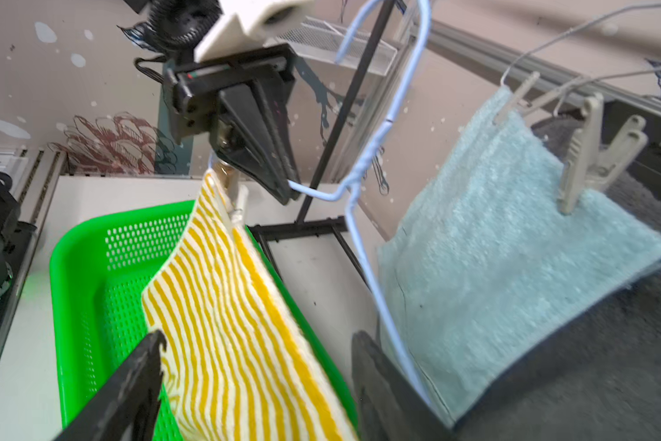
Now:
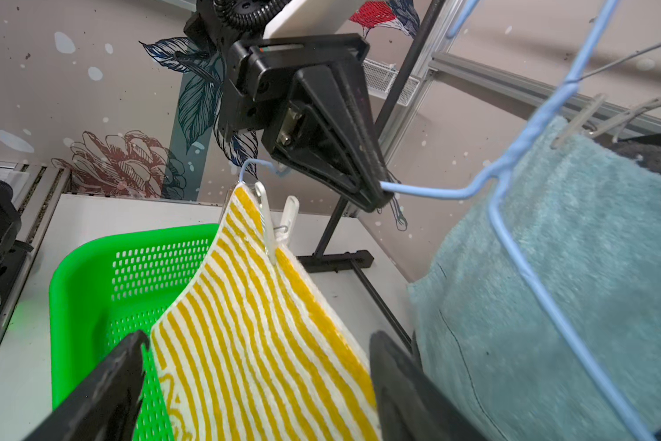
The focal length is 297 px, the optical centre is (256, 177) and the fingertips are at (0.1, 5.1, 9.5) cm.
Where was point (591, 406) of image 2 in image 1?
[473, 345]
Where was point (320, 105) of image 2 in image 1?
[239, 121]
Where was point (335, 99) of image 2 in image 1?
[252, 114]
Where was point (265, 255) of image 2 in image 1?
[227, 233]
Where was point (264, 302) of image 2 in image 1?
[226, 271]
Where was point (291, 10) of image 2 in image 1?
[207, 43]
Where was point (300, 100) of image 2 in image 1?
[227, 114]
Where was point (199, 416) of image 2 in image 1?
[180, 361]
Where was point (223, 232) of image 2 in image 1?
[196, 212]
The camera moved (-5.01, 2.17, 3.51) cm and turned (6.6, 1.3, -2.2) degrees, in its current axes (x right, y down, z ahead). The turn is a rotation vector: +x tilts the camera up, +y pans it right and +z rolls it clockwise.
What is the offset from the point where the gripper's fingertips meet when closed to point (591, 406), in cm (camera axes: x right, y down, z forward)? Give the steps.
Same point in image 1: (473, 345)
Lens distortion: small
Without the rotation = (473, 345) rotated by (-6.6, -1.3, 2.2) degrees = (472, 399)
Shift in x = 472 - 591 = -119 px
Pixels from centre = 472 - 256 = 216 px
Depth = (focal length * move right - pixels from centre * move ahead) / shift = (297 * (-5.01) - 216 * 3.51) / (-119) = (-1487.97 - 758.16) / (-119) = -2246.13 / (-119) = 18.9 cm
Right of the camera ≈ 21.3 cm
Down from the camera ≈ 13.6 cm
From the fingertips = (right, down, depth) - fingertips = (21.3, 13.6, 18.9) - (0.1, 5.1, 9.5) = (21.2, 8.5, 9.4) cm
Between the fingers? no
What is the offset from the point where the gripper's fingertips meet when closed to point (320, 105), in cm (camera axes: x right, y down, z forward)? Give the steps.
Same point in image 1: (239, 121)
Lens distortion: small
Without the rotation = (239, 121) rotated by (-6.6, -1.3, 2.2) degrees = (234, 155)
Shift in x = 234 - 320 = -86 px
Pixels from centre = 234 - 256 = -22 px
Depth = (focal length * move right - pixels from centre * move ahead) / shift = (297 * (-5.01) - (-22) * 3.51) / (-86) = (-1487.97 - (-77.22)) / (-86) = -1410.75 / (-86) = 16.4 cm
Right of the camera ≈ 3.5 cm
Down from the camera ≈ -3.7 cm
From the fingertips = (right, down, depth) - fingertips = (3.5, -3.7, 16.4) - (0.1, 5.1, 9.5) = (3.4, -8.8, 6.9) cm
Between the fingers? no
